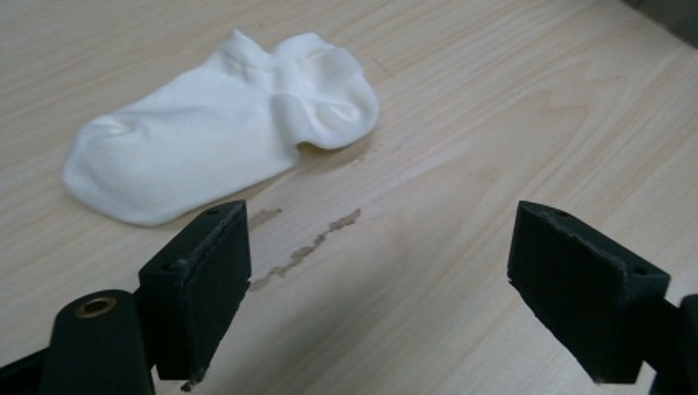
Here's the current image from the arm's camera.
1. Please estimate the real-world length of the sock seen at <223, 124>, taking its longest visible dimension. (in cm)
14.5 centimeters
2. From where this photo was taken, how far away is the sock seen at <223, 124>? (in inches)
6.6 inches
